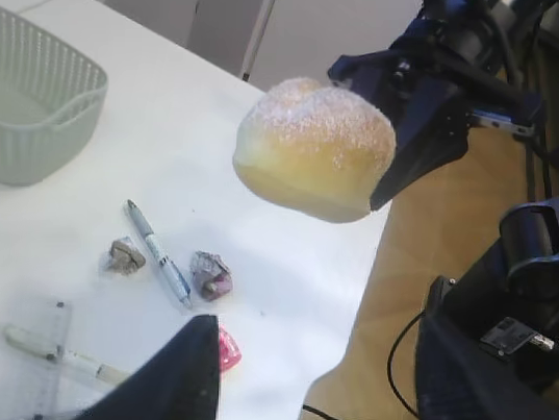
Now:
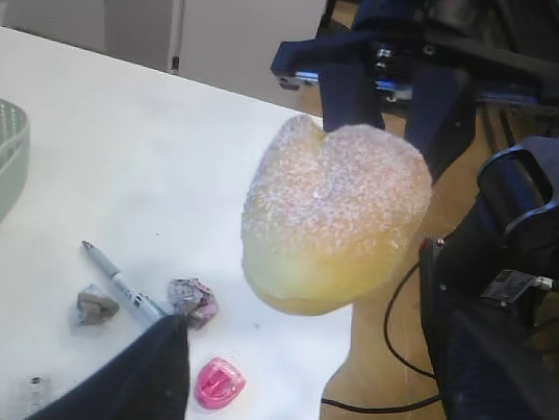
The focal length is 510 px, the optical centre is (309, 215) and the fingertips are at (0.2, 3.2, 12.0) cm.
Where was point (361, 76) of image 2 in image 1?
[381, 77]
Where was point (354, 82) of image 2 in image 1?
[375, 80]
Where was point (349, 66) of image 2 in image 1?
[374, 69]
